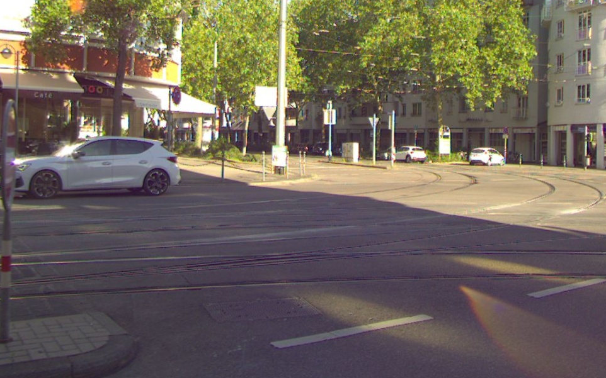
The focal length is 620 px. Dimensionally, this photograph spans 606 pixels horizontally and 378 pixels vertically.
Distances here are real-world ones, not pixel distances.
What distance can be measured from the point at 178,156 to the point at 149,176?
91 centimetres

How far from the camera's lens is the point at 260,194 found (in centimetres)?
1542

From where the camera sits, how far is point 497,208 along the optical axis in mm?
13693

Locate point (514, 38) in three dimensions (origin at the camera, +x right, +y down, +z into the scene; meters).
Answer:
(17.52, -12.09, 51.85)

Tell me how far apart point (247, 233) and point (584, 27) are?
162 feet

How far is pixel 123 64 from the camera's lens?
28434 mm

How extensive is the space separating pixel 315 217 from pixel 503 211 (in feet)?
14.7

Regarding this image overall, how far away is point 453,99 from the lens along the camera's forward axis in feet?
239

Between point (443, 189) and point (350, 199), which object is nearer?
point (350, 199)

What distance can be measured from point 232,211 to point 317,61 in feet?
195

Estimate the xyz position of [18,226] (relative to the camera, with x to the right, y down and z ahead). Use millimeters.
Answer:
(-4083, 517, 8729)

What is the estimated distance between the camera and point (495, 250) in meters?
8.45

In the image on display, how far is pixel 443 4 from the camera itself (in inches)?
1932

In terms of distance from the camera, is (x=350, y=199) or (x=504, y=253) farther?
(x=350, y=199)

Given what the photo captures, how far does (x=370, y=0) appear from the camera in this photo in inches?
2289

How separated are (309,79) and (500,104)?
2033 centimetres

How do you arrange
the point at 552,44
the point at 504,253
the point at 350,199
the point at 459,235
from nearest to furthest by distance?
1. the point at 504,253
2. the point at 459,235
3. the point at 350,199
4. the point at 552,44

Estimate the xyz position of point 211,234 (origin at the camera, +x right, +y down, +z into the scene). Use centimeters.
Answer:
(-131, 61, 885)

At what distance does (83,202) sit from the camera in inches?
475

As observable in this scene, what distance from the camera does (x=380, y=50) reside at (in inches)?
2256

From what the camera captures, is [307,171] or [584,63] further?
[584,63]

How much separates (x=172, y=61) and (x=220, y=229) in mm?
24531

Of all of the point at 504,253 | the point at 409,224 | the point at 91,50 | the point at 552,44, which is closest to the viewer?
the point at 504,253
